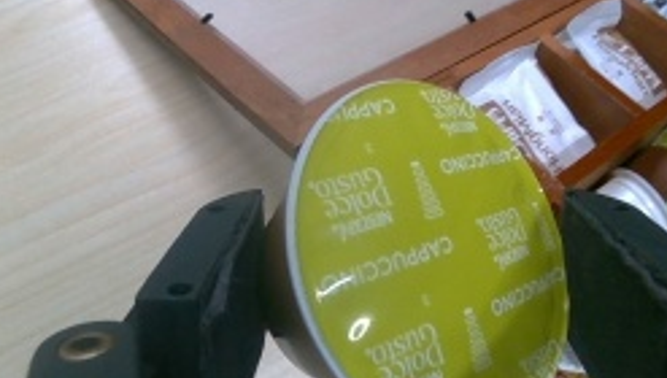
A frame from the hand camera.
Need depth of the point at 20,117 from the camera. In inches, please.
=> ~11 inches
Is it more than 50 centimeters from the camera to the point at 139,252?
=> No
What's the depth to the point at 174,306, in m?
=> ~0.07 meters
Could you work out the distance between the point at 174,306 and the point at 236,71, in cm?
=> ~19 centimeters
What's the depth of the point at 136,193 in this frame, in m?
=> ~0.25 meters
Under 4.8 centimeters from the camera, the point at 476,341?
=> No
